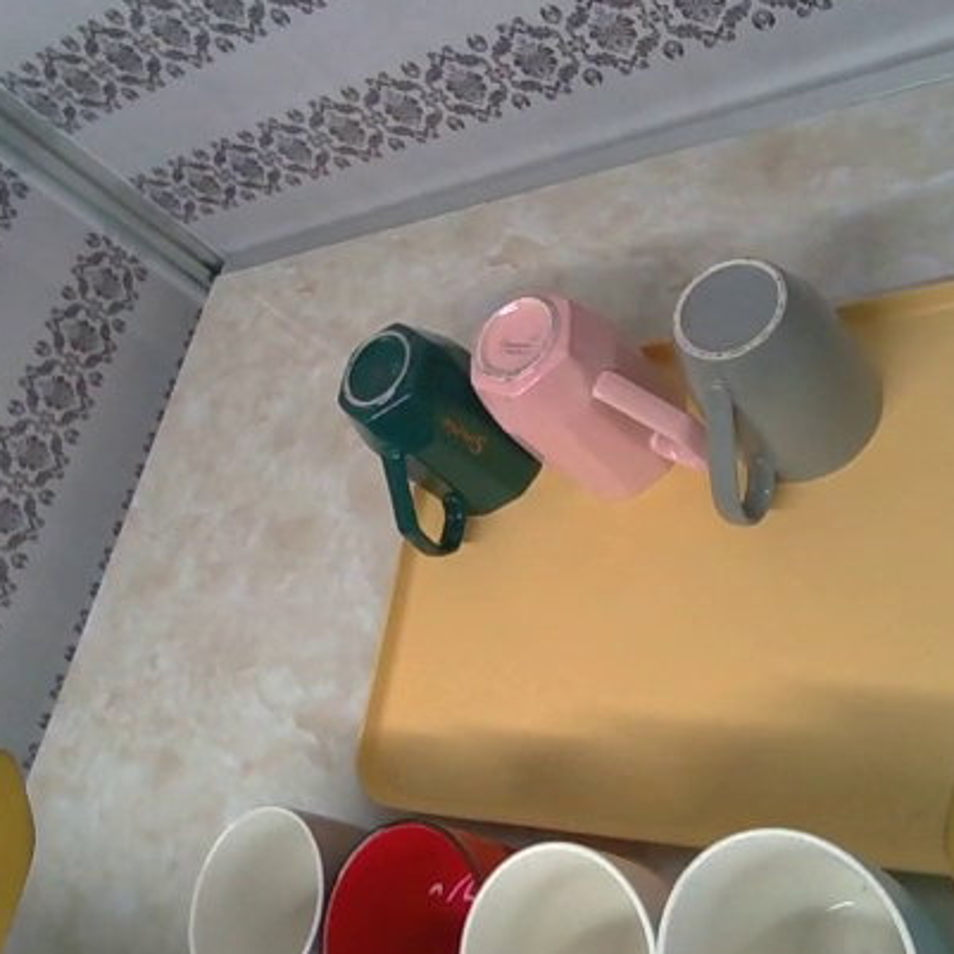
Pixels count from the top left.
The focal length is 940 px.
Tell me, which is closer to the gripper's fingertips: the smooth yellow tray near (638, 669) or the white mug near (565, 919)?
the white mug
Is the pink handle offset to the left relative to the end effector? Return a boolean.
false
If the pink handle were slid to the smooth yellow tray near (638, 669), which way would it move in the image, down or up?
down
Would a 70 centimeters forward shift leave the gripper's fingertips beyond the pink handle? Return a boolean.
true
